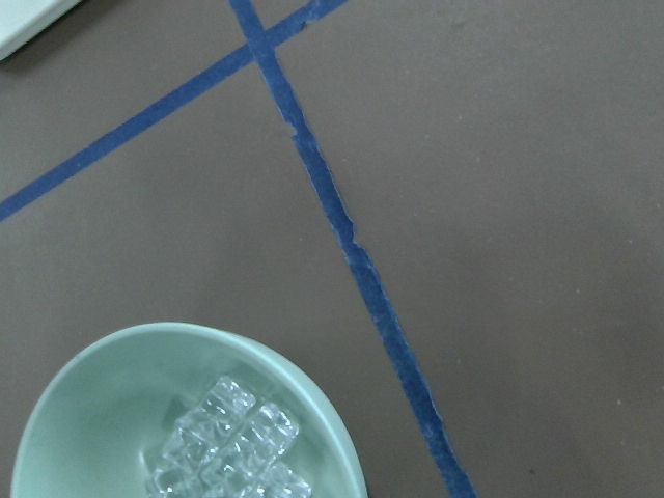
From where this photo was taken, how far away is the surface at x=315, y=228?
Somewhere near 0.212 m.
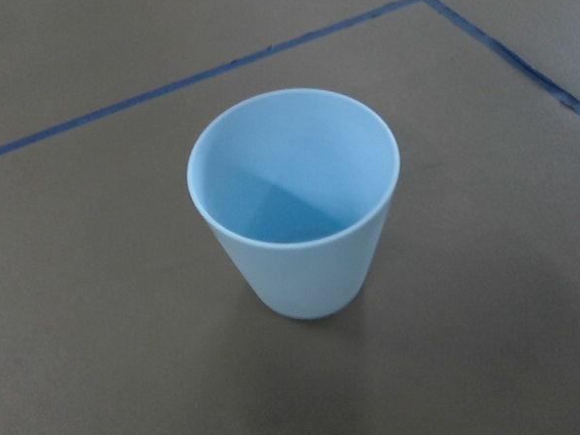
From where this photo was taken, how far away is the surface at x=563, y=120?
Somewhere near 0.274 m.
